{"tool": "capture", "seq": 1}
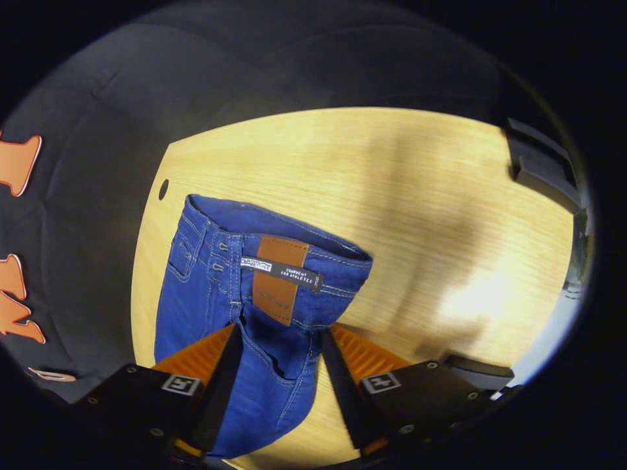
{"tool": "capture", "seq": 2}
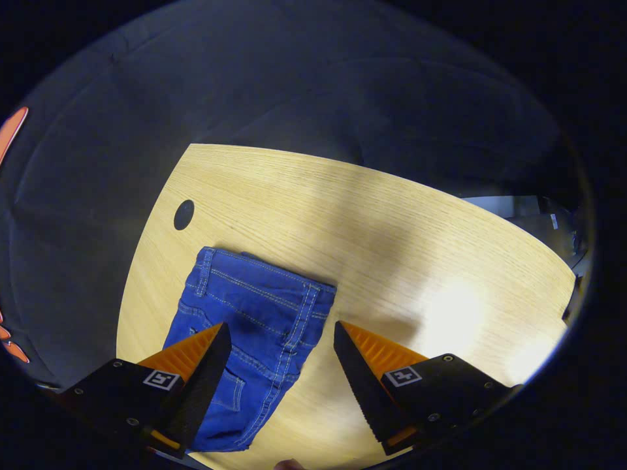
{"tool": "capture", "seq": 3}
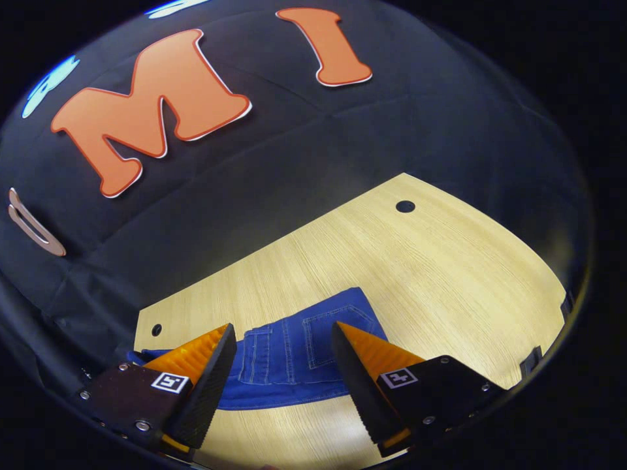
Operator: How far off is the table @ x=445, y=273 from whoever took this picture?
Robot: The table @ x=445, y=273 sits about 361 millimetres away.
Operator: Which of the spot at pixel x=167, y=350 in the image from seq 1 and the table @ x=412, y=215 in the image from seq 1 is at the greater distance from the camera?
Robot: The farther one is the spot at pixel x=167, y=350 in the image from seq 1.
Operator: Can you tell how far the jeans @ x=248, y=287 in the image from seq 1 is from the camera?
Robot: Close to 149 millimetres.
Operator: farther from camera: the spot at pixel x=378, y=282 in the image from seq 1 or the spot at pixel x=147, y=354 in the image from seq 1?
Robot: The spot at pixel x=147, y=354 in the image from seq 1 is deeper.
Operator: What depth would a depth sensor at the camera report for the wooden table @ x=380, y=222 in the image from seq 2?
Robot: About 187 millimetres.
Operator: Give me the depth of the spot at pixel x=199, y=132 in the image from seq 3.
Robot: 296 millimetres.
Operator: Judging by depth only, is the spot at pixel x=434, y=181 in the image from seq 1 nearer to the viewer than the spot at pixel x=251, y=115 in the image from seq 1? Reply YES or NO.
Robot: YES
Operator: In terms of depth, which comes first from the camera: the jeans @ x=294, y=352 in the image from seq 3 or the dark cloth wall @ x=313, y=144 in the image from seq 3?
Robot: The jeans is closest.
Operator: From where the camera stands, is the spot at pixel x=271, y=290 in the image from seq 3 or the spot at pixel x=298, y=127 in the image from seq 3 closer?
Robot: I'd say the spot at pixel x=298, y=127 in the image from seq 3.
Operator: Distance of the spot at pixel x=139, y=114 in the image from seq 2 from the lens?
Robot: About 216 millimetres.
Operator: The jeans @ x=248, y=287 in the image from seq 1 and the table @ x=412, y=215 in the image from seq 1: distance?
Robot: 133 millimetres or so.
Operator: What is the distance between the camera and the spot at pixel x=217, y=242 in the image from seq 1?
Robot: Its depth is about 191 millimetres.
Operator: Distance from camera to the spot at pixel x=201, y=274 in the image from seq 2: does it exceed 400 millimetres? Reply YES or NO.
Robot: NO
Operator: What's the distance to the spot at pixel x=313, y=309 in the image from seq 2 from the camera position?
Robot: Somewhere near 170 millimetres.
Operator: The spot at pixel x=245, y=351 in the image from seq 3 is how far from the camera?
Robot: Looks like 330 millimetres.
